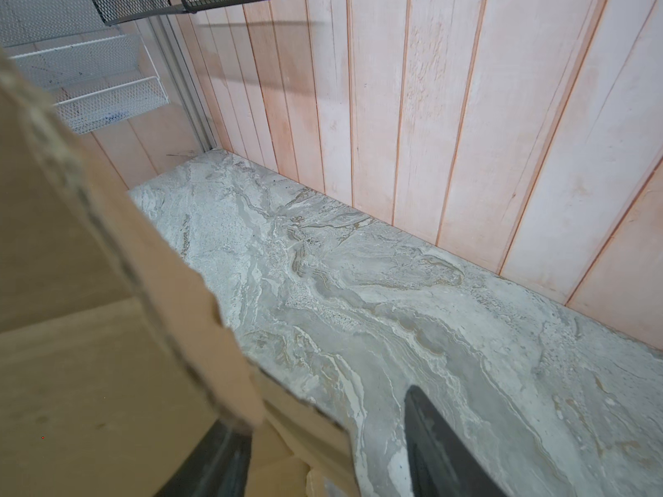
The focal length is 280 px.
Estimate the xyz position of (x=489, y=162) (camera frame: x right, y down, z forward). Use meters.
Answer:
(0.154, -0.080, 0.274)

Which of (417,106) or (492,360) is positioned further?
(417,106)

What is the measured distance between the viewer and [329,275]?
350mm

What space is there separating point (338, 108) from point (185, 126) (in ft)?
1.640

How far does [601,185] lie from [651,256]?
0.065 meters

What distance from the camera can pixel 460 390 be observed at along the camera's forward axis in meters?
0.242

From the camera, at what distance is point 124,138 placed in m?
0.611

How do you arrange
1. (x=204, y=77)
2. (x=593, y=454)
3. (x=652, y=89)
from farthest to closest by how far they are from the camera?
(x=204, y=77), (x=593, y=454), (x=652, y=89)

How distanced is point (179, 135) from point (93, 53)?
0.217 m

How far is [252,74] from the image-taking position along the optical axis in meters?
0.471

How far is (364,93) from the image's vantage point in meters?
0.334

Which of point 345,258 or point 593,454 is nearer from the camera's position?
point 593,454

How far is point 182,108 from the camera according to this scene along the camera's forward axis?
26.04 inches

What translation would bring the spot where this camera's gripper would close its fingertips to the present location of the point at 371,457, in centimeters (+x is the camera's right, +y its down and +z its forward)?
(3.3, 10.1, 12.2)

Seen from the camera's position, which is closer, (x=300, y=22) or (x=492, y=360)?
(x=492, y=360)

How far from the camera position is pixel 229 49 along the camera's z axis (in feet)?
1.566

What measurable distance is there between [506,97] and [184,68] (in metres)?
0.658

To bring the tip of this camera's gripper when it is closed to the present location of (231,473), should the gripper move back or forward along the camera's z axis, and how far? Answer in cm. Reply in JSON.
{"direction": "back", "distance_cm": 3.3}

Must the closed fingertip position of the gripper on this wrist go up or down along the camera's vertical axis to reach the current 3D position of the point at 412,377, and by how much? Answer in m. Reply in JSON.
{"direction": "down", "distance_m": 0.060}

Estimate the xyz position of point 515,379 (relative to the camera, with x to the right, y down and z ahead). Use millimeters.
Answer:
(157, 105, 243)

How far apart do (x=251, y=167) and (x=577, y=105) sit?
0.518 meters

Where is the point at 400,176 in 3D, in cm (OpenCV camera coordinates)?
(8.8, -8.7, 35.7)

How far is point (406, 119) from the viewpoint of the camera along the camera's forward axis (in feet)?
1.026

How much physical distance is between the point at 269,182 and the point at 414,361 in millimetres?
396

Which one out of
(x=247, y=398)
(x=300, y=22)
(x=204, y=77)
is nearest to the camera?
(x=247, y=398)

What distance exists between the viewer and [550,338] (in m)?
0.263

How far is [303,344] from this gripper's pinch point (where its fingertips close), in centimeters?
20.1
